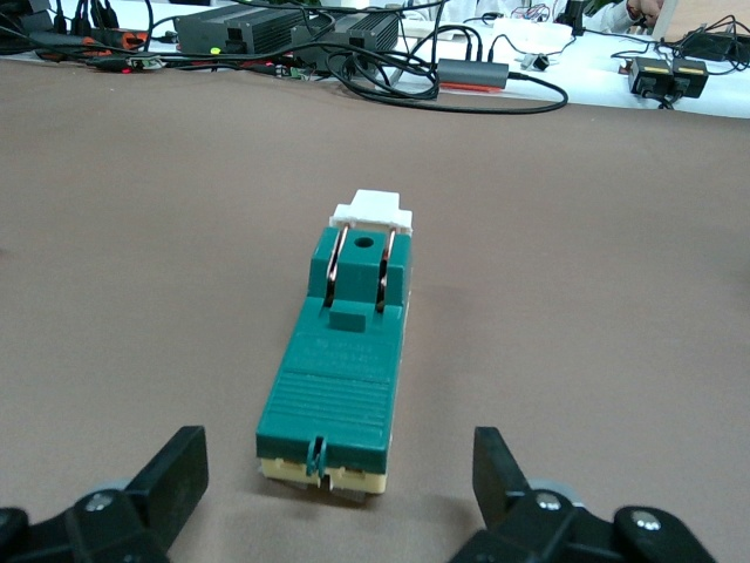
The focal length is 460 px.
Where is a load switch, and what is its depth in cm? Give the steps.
Location: (346, 358)
Endpoints: (292, 333), (402, 346)
Apparent size = √((402 − 292)² + (346 − 333)²) = 111 px
True size ≈ 4.3 cm
Distance from the camera = focal length × true size / apparent size = 460 × 4.3 / 111 = 17.8 cm
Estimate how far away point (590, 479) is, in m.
0.167
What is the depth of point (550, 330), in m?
0.230
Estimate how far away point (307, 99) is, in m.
0.534
